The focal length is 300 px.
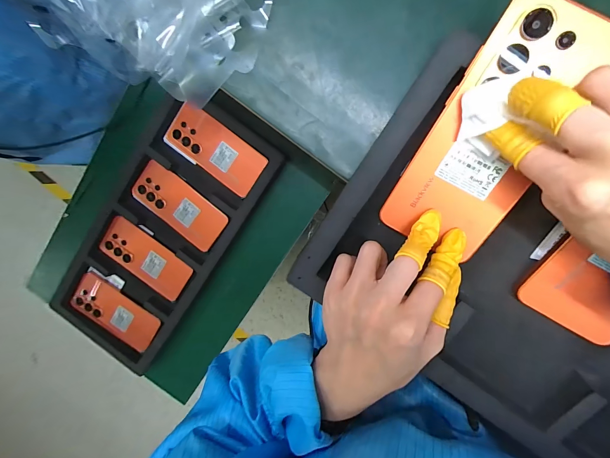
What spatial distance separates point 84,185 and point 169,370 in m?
0.356

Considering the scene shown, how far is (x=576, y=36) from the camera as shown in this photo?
162mm

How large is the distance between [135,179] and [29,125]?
0.520 feet

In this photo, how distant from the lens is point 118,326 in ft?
1.806

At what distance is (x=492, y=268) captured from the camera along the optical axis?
0.237 meters

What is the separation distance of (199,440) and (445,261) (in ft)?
0.732

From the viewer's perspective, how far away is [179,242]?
52.3cm

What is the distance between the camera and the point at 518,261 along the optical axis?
0.231 meters

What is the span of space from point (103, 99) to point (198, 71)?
15.93 inches

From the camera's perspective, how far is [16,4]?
1.283ft

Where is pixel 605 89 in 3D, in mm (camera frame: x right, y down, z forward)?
(143, -67, 133)

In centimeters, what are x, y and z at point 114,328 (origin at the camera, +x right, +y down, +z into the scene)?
(-32.9, 17.2, 54.3)

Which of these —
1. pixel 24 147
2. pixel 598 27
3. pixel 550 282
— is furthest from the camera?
pixel 24 147

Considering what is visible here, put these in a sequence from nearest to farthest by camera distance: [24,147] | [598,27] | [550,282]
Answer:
[598,27] < [550,282] < [24,147]

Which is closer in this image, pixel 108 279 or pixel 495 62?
pixel 495 62

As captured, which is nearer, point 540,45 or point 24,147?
point 540,45

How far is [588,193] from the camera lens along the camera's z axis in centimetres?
13.5

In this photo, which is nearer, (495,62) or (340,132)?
(495,62)

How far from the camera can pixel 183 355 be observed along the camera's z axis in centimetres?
55.6

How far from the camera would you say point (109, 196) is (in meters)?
0.521

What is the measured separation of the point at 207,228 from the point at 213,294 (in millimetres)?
114

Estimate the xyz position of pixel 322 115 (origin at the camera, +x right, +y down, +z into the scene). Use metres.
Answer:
(0.015, -0.093, 0.238)
